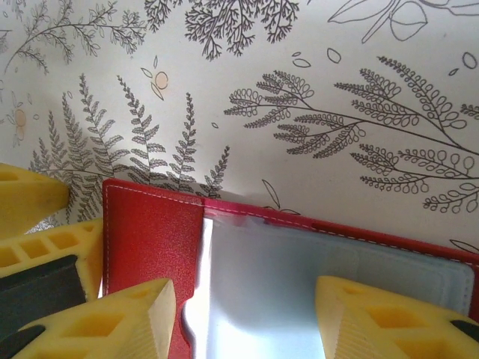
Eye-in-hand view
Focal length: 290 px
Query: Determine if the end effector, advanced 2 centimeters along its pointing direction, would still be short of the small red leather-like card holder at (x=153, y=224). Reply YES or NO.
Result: YES
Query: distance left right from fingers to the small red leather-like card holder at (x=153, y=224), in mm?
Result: Left: 40 millimeters
